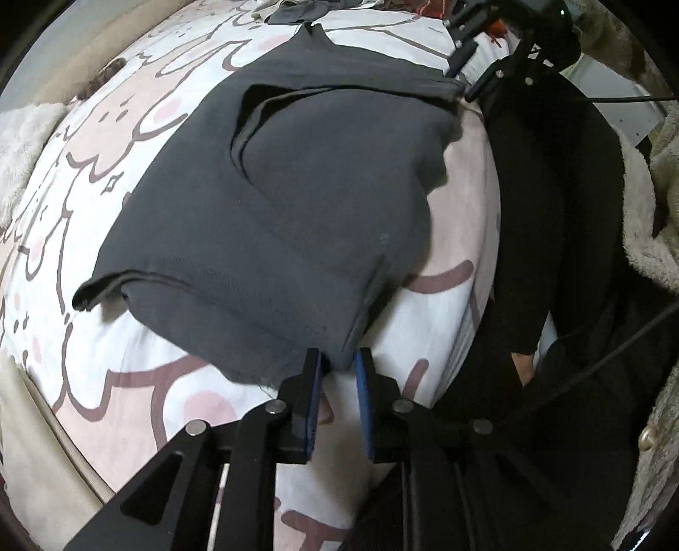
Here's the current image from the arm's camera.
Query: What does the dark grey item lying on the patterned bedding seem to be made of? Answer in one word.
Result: Fabric
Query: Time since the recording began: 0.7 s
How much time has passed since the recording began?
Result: 0.7 s have passed since the recording began.
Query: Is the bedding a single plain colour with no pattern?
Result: No, the bedding has a cartoon-like pattern on it.
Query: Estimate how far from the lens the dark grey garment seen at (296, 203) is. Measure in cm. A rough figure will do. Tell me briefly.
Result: Looks like 15cm.
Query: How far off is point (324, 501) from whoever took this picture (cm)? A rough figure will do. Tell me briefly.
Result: Its depth is about 11cm.
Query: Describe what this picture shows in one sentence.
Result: A black gripper reaches toward a dark grey piece of clothing lying on bedding with a cartoon pattern, while another black gripper is near its far corner.
